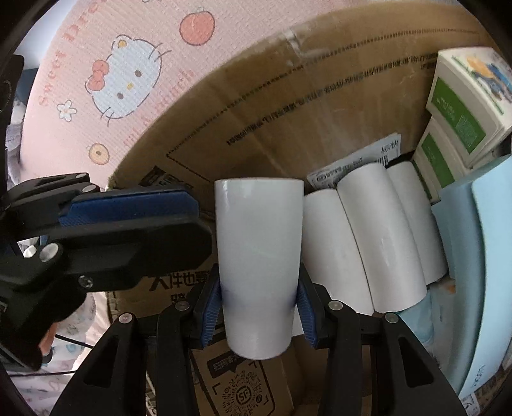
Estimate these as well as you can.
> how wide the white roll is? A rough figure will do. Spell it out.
Thirty-nine millimetres
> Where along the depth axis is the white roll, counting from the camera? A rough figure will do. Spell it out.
Eighty-four millimetres
